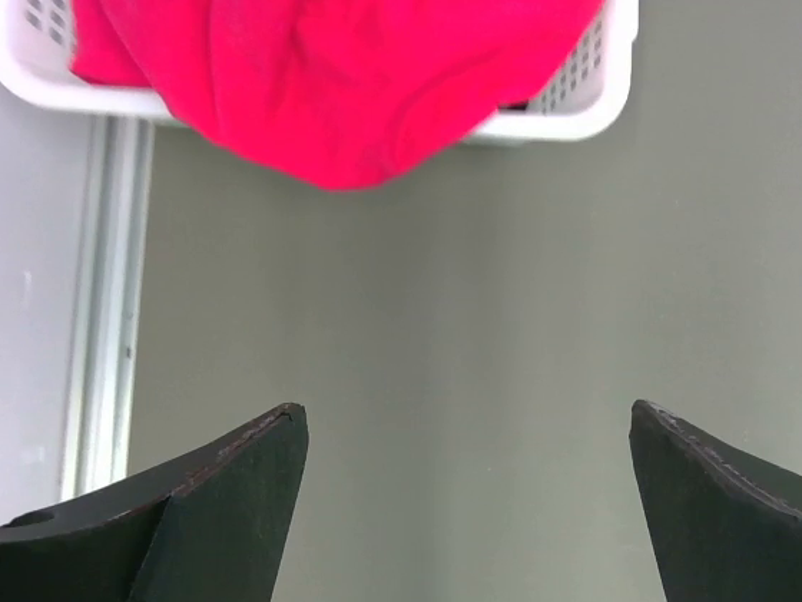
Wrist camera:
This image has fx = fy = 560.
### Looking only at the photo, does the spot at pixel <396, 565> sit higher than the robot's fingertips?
No.

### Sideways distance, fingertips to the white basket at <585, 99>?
6.9 cm to the right, more or less.

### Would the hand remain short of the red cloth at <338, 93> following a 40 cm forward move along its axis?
no

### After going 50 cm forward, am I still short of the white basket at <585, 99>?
no

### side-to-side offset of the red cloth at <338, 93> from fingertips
Best guess: 6.3 cm to the left.

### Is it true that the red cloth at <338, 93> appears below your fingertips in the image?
No.

